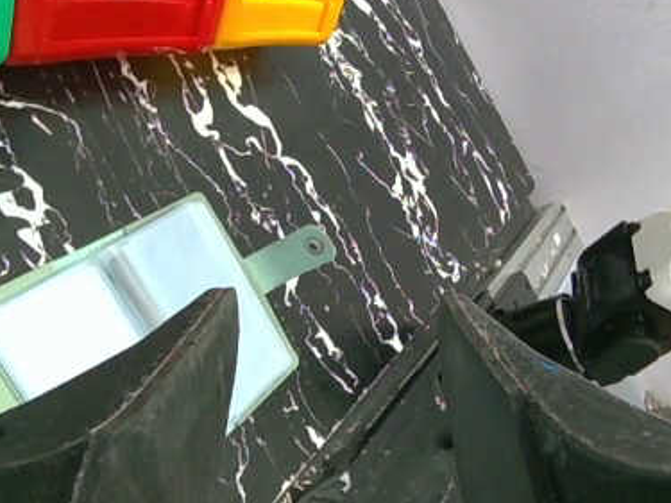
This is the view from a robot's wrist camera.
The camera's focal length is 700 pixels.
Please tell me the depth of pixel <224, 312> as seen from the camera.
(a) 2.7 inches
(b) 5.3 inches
b
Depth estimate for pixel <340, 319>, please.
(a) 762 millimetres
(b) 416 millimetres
b
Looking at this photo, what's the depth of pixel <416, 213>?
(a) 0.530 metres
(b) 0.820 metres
a
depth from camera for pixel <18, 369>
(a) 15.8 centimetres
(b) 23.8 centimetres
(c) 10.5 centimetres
b
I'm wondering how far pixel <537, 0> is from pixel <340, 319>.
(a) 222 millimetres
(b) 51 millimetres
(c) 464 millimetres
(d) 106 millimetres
c
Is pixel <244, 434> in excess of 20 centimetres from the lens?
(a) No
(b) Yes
b
